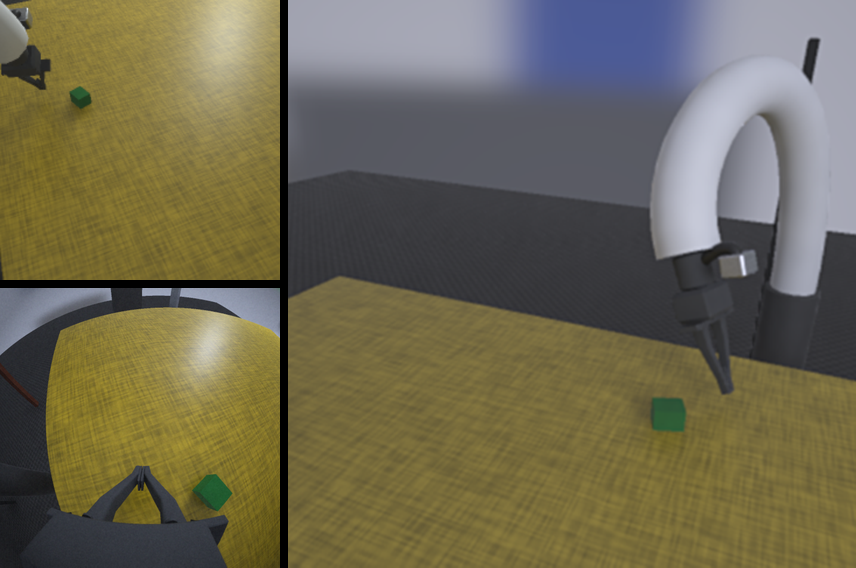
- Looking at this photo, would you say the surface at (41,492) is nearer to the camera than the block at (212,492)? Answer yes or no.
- no
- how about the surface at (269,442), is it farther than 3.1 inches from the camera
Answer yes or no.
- yes
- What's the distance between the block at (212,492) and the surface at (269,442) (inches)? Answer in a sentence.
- I'd say 6.2 inches.
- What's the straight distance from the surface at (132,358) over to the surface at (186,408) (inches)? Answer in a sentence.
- My estimate is 5.2 inches.
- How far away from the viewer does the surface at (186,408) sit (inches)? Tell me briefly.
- 6.9 inches, roughly.
